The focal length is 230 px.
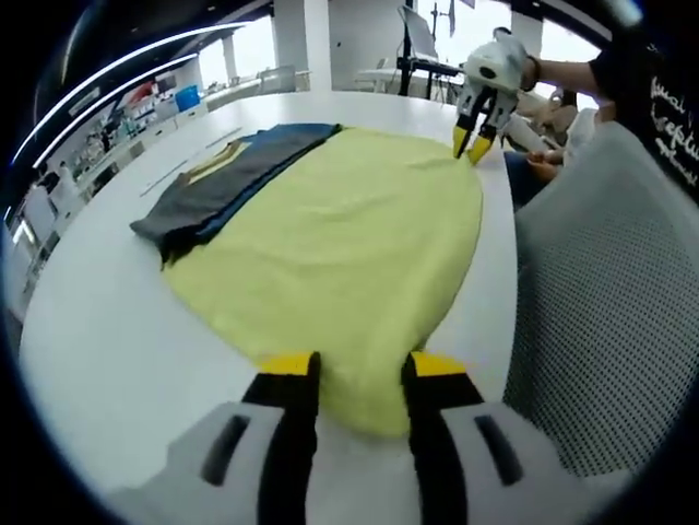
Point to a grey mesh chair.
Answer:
[612,306]

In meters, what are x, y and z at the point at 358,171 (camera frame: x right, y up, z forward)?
(-0.001, 0.104, 0.260)

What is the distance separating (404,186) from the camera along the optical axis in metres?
0.24

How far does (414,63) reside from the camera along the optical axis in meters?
0.60

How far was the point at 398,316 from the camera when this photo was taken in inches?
5.60

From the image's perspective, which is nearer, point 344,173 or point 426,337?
point 426,337

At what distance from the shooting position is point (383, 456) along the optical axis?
0.09 m

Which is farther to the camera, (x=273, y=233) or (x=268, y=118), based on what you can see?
(x=268, y=118)

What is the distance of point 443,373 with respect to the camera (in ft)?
0.29

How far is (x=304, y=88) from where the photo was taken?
2836mm

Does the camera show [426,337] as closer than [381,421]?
No

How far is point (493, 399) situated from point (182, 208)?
36.0cm

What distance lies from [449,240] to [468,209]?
2.16 inches

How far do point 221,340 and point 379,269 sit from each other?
0.12m

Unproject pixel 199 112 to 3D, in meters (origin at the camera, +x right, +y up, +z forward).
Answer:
(-1.610, 1.479, 1.544)

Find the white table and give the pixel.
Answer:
(109,339)

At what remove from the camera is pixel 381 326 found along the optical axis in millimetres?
138

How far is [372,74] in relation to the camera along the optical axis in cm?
172.3

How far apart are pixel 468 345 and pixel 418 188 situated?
167 mm

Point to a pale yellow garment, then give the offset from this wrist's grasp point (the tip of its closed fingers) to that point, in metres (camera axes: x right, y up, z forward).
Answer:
[350,252], offset (-0.005, 0.056, 0.053)
